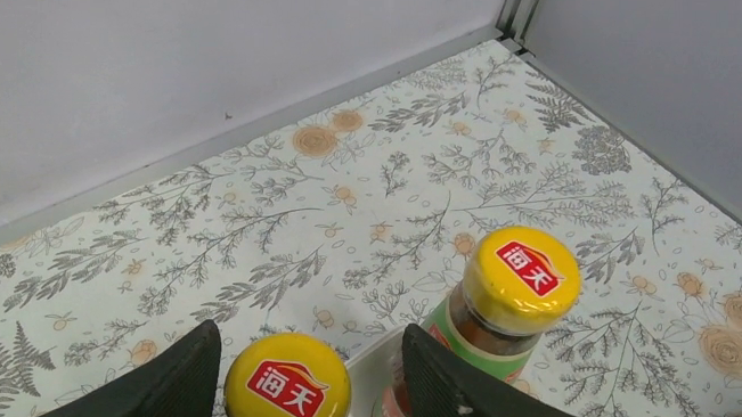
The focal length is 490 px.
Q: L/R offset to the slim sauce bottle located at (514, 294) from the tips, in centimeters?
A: right 6
